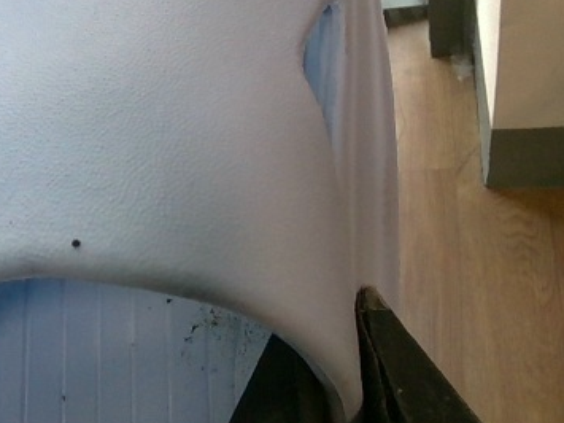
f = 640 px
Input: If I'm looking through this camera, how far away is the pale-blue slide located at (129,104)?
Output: The pale-blue slide located at (129,104) sits about 0.072 m away.
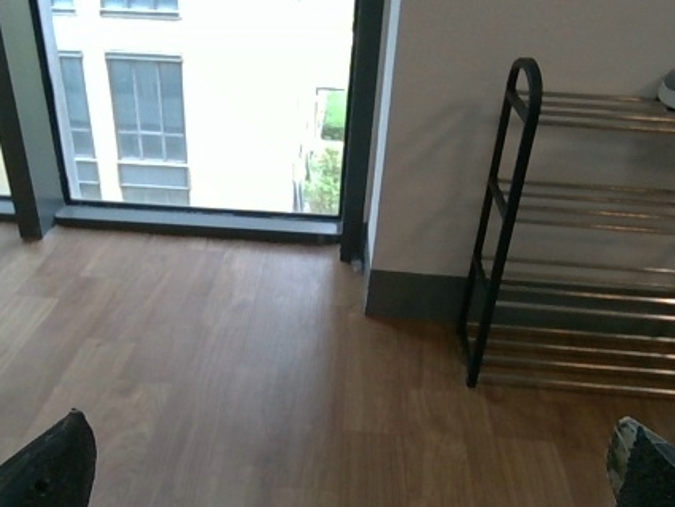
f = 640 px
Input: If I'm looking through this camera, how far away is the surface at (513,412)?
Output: The surface at (513,412) sits about 1.011 m away.
